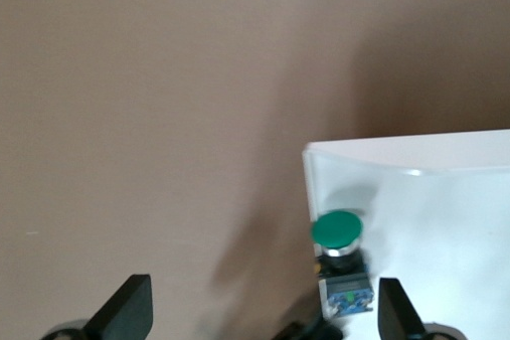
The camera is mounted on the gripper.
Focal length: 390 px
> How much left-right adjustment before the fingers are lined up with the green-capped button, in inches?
The TCP must translate sideways to align with the green-capped button, by 1.7in to the right.
